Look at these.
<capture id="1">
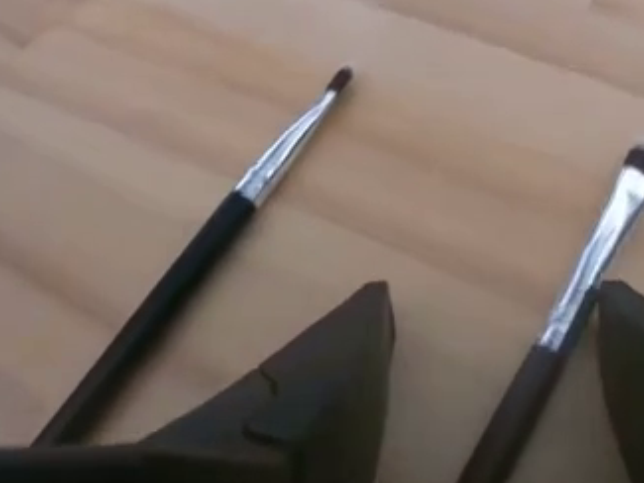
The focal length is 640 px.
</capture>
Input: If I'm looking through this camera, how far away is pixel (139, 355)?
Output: 8.4 cm.
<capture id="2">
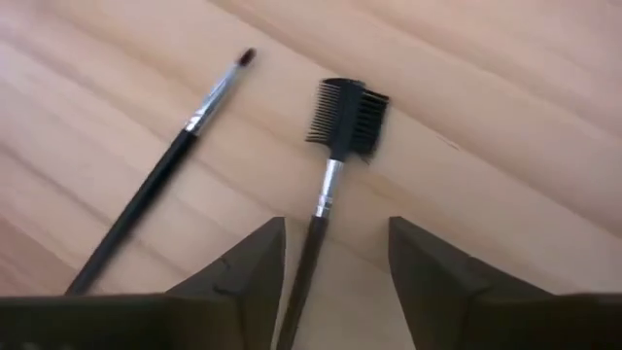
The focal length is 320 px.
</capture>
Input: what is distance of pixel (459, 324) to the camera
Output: 6.5 cm.
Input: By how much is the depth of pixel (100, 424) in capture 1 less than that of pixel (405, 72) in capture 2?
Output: 2.8 cm.
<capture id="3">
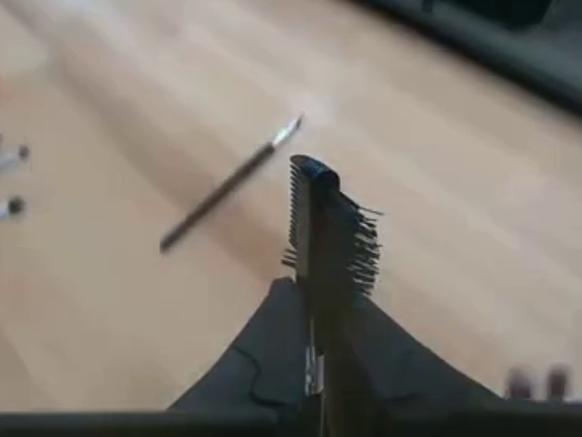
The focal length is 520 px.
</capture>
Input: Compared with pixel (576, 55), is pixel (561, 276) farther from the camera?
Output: No.
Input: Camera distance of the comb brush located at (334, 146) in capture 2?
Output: 10.5 cm.
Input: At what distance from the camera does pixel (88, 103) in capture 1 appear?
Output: 10.2 cm.
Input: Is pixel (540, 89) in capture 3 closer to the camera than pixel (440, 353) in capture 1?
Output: No.
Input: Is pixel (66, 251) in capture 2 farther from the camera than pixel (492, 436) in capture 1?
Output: Yes.
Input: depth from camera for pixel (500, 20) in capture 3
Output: 235.2 cm.
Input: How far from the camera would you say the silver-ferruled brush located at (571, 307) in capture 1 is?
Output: 7.7 cm.
